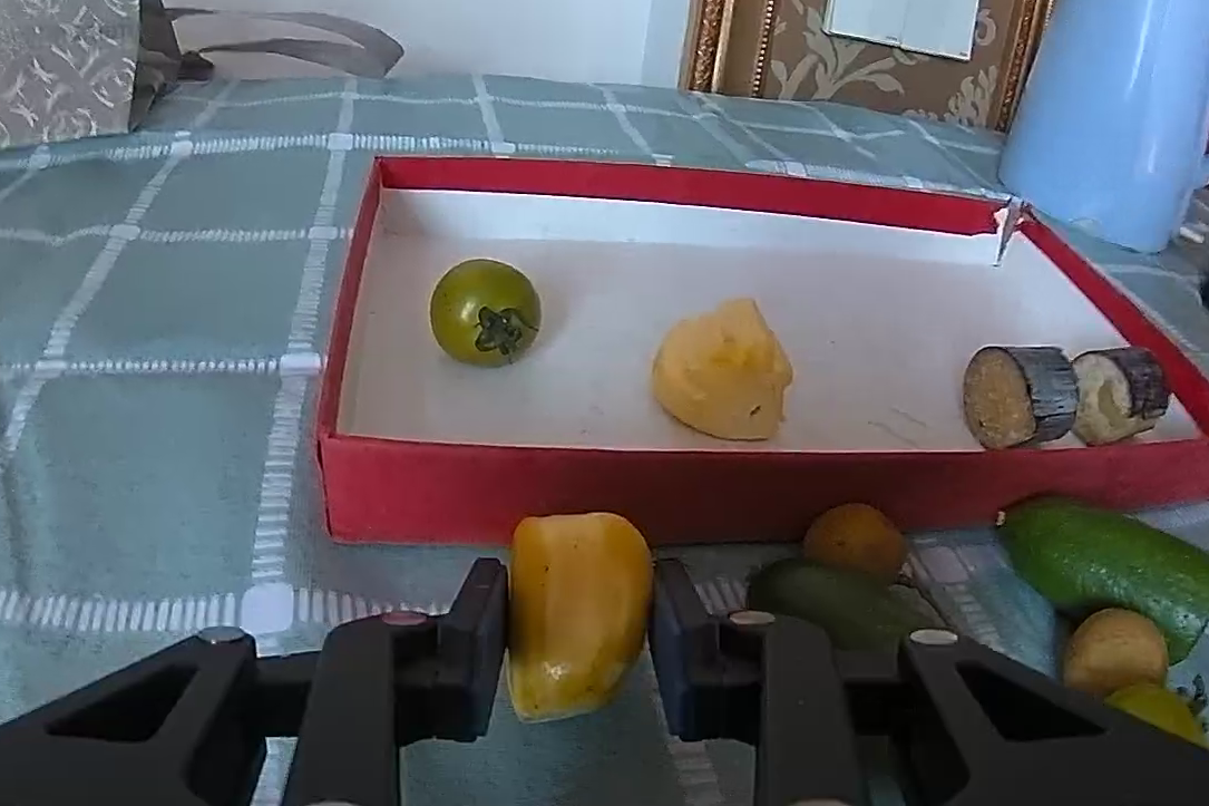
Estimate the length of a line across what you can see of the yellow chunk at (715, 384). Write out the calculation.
Physical size ≈ 4.0 cm
Edges: (663, 411), (784, 350)
Size in the image = √((784 - 663)² + (411 - 350)²) = 136 px
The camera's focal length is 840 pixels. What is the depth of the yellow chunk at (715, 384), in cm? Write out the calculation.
Distance from the camera = focal length · physical size / size in the image = 840 · 4.0 / 136 = 24.7 cm
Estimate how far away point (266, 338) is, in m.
0.271
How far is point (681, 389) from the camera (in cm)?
24.3
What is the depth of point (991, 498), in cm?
21.7
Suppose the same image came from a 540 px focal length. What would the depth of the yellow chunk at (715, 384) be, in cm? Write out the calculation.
Distance from the camera = focal length · physical size / size in the image = 540 · 4.0 / 136 = 15.9 cm
